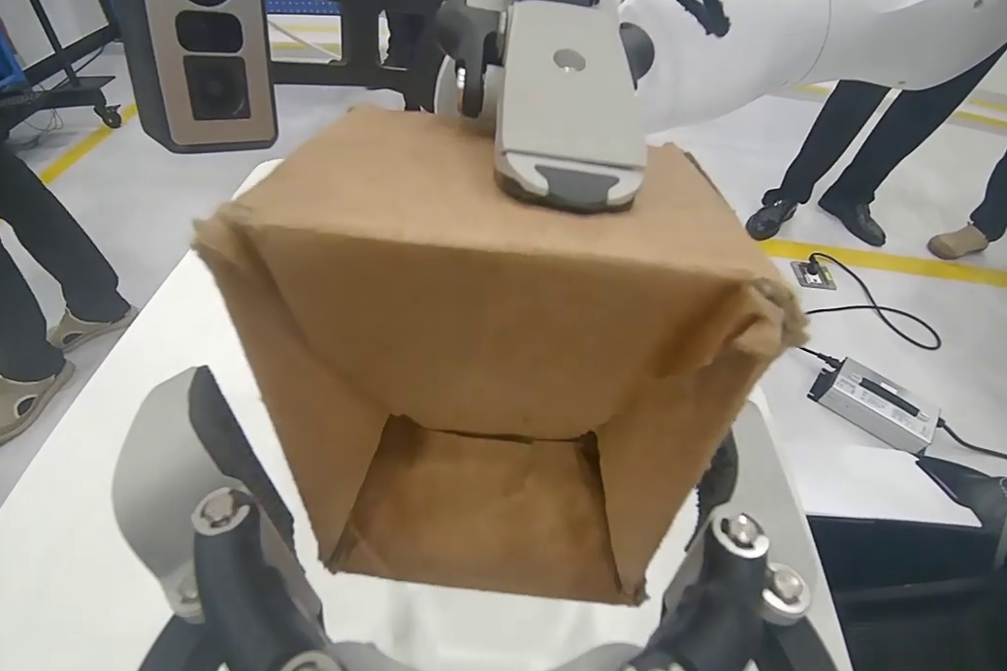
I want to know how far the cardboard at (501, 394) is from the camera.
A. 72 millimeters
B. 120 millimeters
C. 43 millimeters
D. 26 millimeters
A. 72 millimeters
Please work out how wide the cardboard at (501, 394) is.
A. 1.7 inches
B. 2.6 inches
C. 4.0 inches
B. 2.6 inches
